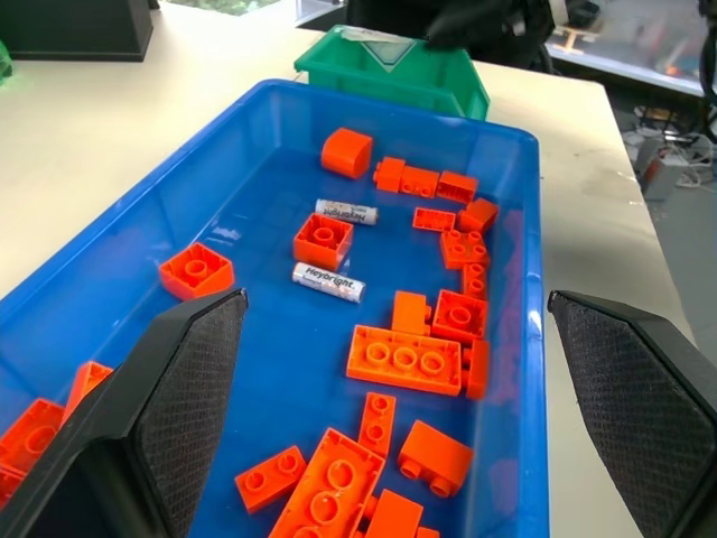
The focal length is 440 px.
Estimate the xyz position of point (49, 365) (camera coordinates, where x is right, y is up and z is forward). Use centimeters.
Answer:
(-14.5, -4.4, 20.6)

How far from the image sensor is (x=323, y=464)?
18.9 centimetres

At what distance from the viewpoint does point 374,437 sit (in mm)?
203

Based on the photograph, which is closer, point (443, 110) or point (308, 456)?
point (308, 456)

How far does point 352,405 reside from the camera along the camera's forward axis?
0.737ft

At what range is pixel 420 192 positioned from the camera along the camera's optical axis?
1.168 ft

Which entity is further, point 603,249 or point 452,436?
point 603,249

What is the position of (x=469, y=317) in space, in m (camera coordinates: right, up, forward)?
(0.065, -0.026, 0.254)

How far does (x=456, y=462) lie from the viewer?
19.4cm

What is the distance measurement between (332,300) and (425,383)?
0.265ft

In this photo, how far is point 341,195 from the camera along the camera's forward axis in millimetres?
352

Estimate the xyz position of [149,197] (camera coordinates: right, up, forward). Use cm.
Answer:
(-11.7, 4.2, 24.7)

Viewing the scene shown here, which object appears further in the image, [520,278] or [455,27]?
[455,27]

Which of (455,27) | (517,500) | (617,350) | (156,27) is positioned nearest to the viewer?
(617,350)

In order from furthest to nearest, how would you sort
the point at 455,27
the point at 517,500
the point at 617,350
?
1. the point at 455,27
2. the point at 517,500
3. the point at 617,350

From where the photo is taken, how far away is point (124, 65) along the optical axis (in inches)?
20.13

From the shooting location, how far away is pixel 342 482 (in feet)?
0.613

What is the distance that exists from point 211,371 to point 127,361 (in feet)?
0.053

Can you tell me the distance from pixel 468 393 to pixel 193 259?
0.579 feet

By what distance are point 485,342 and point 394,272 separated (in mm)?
81

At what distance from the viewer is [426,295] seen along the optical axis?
0.926 feet

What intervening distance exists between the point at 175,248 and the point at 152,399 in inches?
9.43

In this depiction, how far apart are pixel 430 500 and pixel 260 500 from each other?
7.4cm
